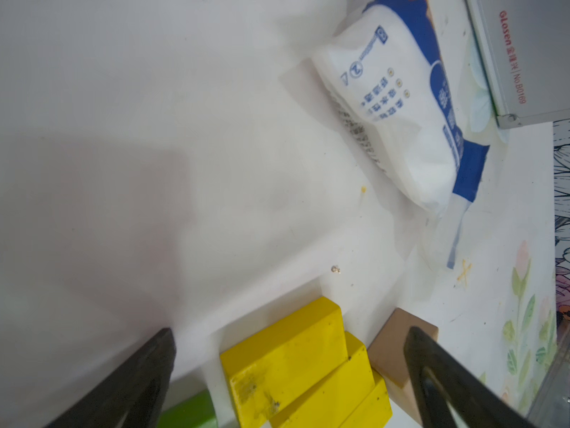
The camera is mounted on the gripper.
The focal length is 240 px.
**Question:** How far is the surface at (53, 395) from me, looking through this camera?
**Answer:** 3.4 inches

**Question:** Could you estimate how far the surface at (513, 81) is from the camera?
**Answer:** 7.6 inches

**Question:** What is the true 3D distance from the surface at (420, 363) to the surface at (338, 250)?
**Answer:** 2.5 inches

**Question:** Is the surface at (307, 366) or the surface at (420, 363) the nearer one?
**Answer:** the surface at (420, 363)

